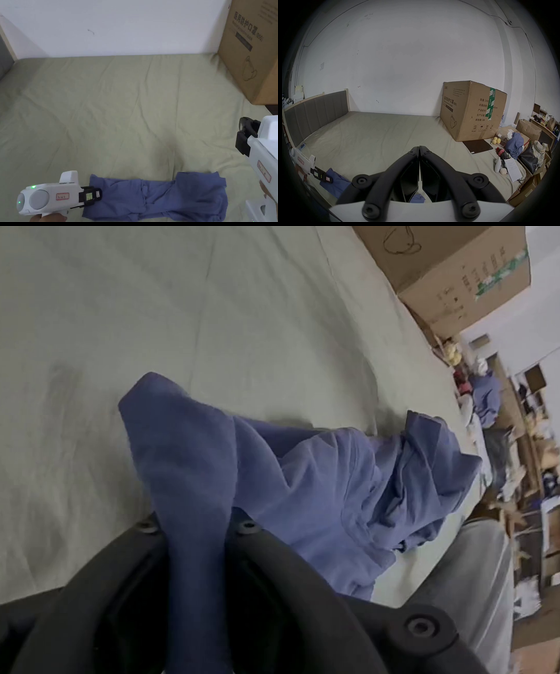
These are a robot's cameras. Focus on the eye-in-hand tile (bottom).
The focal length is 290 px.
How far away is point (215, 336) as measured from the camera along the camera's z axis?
19.4 centimetres

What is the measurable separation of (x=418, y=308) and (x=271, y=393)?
858mm

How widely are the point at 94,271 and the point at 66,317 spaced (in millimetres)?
43

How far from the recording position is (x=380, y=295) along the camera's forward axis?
57.4cm

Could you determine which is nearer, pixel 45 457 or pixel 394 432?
pixel 45 457

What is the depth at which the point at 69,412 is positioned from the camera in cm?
11.4

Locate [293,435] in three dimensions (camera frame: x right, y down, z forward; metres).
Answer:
(0.009, -0.009, 0.200)

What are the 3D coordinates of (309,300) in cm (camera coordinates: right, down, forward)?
(4.1, -16.9, 31.1)

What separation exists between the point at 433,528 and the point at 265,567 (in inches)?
12.38

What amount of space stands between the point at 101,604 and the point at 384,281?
2.872 ft

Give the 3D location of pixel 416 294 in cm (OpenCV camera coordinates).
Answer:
(44.2, -42.7, 75.6)

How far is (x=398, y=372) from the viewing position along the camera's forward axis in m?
0.461

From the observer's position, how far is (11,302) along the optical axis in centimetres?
9.3

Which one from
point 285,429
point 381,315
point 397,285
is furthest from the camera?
point 397,285

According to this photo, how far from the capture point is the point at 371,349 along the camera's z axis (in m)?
0.403

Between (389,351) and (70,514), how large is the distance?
19.12 inches

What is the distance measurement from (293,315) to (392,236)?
75.5 centimetres

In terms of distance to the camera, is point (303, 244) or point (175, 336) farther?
point (303, 244)

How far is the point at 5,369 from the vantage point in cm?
9.1

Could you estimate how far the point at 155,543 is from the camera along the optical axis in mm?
84

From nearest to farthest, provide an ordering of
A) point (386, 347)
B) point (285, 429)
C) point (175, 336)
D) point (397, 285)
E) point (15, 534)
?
point (15, 534)
point (175, 336)
point (285, 429)
point (386, 347)
point (397, 285)

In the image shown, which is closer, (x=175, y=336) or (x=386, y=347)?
(x=175, y=336)

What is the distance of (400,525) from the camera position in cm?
27.1
